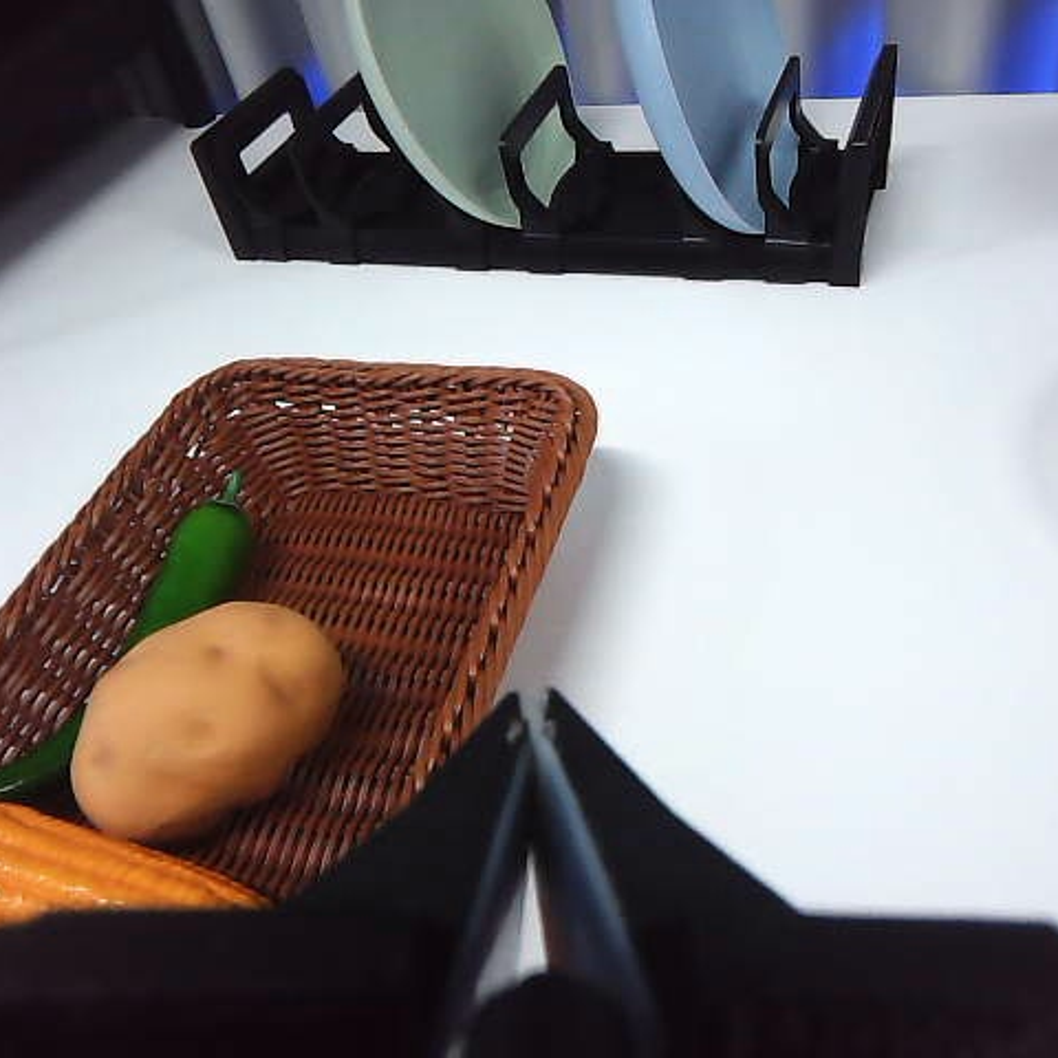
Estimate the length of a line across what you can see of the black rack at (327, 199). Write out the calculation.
True size ≈ 11.3 cm
Edges: (543, 82), (551, 271)
Size in the image = √((551 − 543)² + (271 − 82)²) = 189 px
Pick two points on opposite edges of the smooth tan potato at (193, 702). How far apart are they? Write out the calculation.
True size ≈ 6.4 cm
Edges: (155, 633), (249, 802)
Size in the image = √((249 − 155)² + (802 − 633)²) = 193 px
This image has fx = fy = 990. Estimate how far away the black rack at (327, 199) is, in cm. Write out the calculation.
Distance from the camera = focal length × true size ÷ size in the image = 990 × 11.3 ÷ 189 = 59.2 cm
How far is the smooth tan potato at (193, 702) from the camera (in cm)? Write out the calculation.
Distance from the camera = focal length × true size ÷ size in the image = 990 × 6.4 ÷ 193 = 32.8 cm
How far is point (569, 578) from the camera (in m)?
0.421
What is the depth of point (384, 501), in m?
0.453
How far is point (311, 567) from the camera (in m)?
0.431
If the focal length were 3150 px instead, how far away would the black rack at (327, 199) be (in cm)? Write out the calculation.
Distance from the camera = focal length × true size ÷ size in the image = 3150 × 11.3 ÷ 189 = 188.3 cm
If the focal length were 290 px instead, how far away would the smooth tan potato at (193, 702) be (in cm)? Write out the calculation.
Distance from the camera = focal length × true size ÷ size in the image = 290 × 6.4 ÷ 193 = 9.6 cm
